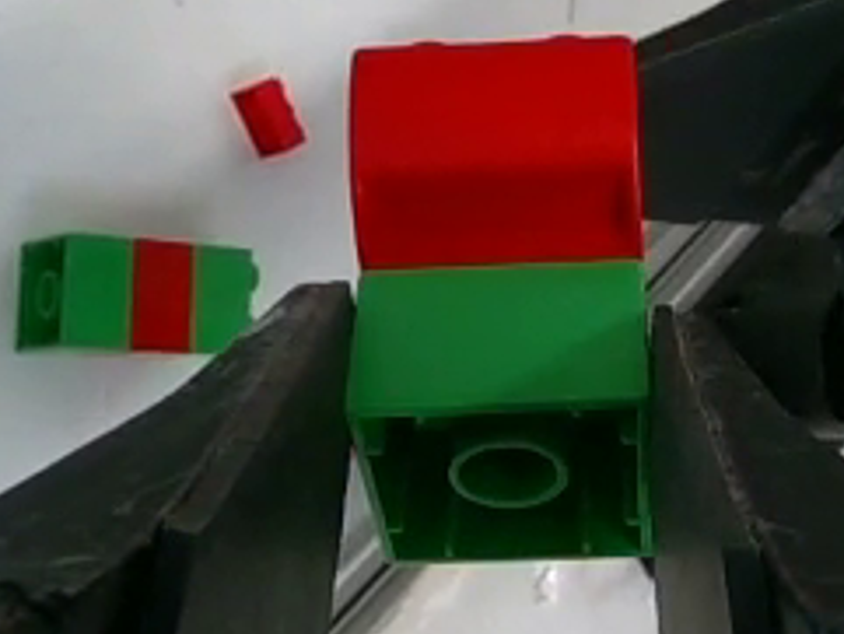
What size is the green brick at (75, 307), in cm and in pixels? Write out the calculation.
Actual size: about 3.0 cm
Edges: (75, 236), (75, 348)
Size in pixels = 348 - 236 = 112 px
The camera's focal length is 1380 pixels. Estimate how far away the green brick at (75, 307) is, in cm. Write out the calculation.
Distance from the camera = focal length * actual size / size in pixels = 1380 * 3.0 / 112 = 37.0 cm
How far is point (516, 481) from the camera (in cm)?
15.3
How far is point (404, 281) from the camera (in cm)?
15.0
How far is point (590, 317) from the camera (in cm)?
14.6
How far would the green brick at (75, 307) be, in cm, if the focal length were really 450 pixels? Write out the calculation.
Distance from the camera = focal length * actual size / size in pixels = 450 * 3.0 / 112 = 12.1 cm
